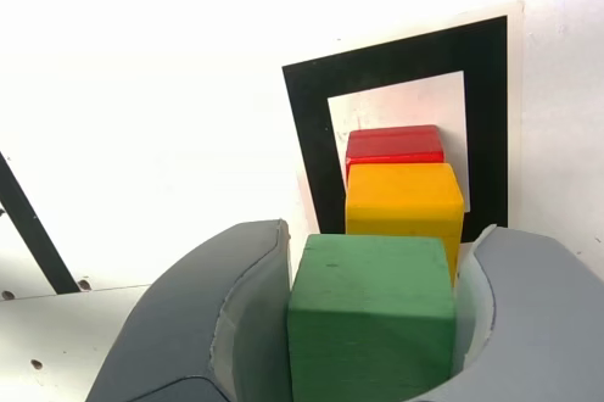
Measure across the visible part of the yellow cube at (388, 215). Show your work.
Actual size ≈ 4.0 cm
Opposite edges: (346, 211), (462, 224)
Size in pixels = √((462 − 346)² + (224 − 211)²) = 117 px
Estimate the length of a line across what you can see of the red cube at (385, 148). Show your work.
Actual size ≈ 4.2 cm
Opposite edges: (346, 156), (438, 139)
Size in pixels = √((438 − 346)² + (156 − 139)²) = 94 px
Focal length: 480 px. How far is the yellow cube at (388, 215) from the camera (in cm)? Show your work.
Distance from the camera = focal length × actual size ÷ size in pixels = 480 × 4.0 ÷ 117 = 16.4 cm
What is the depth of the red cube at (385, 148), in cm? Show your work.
Distance from the camera = focal length × actual size ÷ size in pixels = 480 × 4.2 ÷ 94 = 21.4 cm
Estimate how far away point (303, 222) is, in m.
0.262
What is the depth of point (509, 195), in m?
0.234
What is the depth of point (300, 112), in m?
0.229
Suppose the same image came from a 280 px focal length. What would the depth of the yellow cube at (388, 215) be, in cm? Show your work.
Distance from the camera = focal length × actual size ÷ size in pixels = 280 × 4.0 ÷ 117 = 9.6 cm
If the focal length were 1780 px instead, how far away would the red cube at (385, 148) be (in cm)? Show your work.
Distance from the camera = focal length × actual size ÷ size in pixels = 1780 × 4.2 ÷ 94 = 79.5 cm
